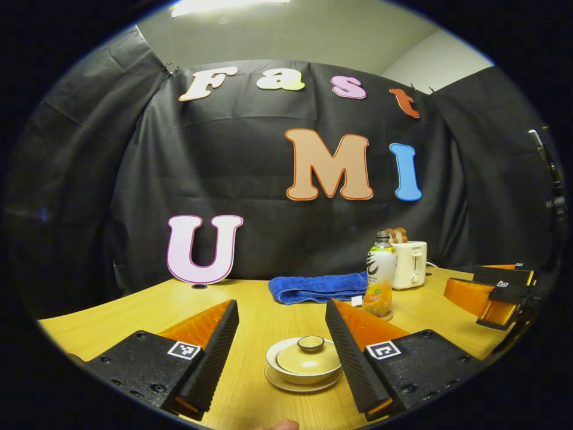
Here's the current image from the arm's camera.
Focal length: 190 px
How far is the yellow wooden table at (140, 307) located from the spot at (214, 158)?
Approx. 620 mm

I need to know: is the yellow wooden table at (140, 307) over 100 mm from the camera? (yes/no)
Yes

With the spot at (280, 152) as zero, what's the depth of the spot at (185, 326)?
Approx. -614 mm

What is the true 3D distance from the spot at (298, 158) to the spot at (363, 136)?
Approx. 333 mm

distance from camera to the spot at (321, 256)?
Approx. 688 mm

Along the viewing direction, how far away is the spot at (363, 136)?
Approx. 732 mm

